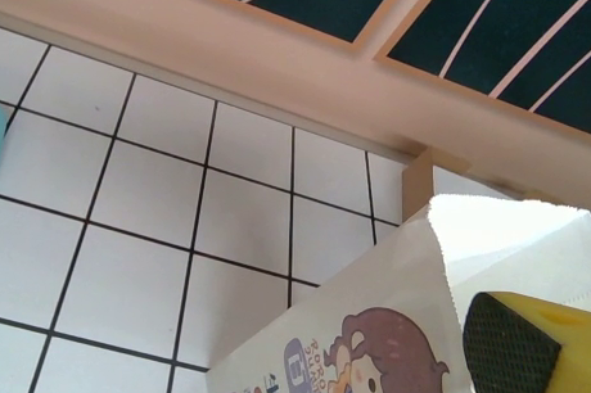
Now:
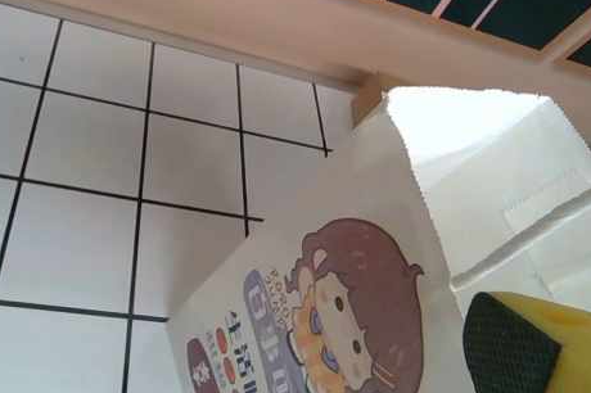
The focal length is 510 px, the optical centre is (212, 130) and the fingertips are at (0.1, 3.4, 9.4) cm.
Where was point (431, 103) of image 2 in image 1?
[471, 211]
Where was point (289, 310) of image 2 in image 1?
[326, 382]
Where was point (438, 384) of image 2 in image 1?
out of view
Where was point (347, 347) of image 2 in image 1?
out of view
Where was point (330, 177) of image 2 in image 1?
[372, 268]
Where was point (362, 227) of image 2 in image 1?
[397, 319]
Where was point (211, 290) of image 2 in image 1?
[252, 350]
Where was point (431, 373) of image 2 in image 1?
out of view
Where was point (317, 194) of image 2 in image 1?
[359, 280]
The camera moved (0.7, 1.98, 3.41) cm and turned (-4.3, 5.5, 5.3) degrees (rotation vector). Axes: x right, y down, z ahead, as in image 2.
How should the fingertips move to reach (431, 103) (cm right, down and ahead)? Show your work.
In image 1: (471, 211)
Lens distortion: small
Without the rotation = (471, 211) rotated by (4.3, -5.5, -5.3) degrees = (415, 149)
Shift in y = 149 - 103 = 46 px
Pixels from centre = 149 - 130 = 19 px
Depth = (focal length * move down - pixels from centre * move ahead) / shift = (510 * 1.98 - 19 * 3.41) / 46 = (1009.8 - 64.79) / 46 = 945.01 / 46 = 20.5 cm
Right of the camera = (x - centre x) * depth / focal length = (431 - 212) * 20.5 / 510 = 8.8 cm
Down from the camera = (y - centre y) * depth / focal length = (103 - 130) * 20.5 / 510 = -1.1 cm
Offset = (right, down, depth) - fingertips = (8.8, -1.1, 20.5) - (0.1, 3.4, 9.4) = (8.7, -4.5, 11.1) cm
Would the fingertips close on that exact spot? no
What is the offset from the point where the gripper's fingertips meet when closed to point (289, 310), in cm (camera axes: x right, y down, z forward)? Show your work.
In image 1: (326, 382)
Lens distortion: small, but the parallax is too slight for a reliable depth
Estimated depth: about 23.1 cm
Right of the camera = (x - centre x) * depth / focal length = (289 - 212) * 23.1 / 510 = 3.5 cm
Down from the camera = (y - centre y) * depth / focal length = (310 - 130) * 23.1 / 510 = 8.2 cm
Offset = (right, down, depth) - fingertips = (3.5, 8.2, 23.1) - (0.1, 3.4, 9.4) = (3.4, 4.8, 13.7) cm
Would the fingertips close on that exact spot? no
